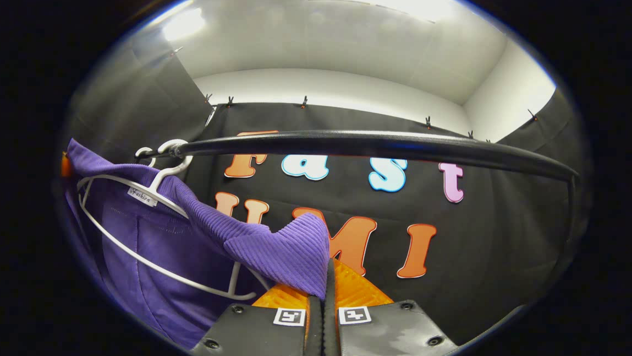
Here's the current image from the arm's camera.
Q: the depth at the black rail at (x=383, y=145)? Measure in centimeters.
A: around 10.2 cm
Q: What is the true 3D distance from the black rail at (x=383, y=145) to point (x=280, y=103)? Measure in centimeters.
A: around 125.9 cm
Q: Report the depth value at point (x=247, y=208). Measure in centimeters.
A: around 82.5 cm
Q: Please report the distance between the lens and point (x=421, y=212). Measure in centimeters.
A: around 72.9 cm
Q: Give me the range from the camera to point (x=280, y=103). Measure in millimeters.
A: around 1166 mm
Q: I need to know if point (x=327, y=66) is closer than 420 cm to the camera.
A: yes
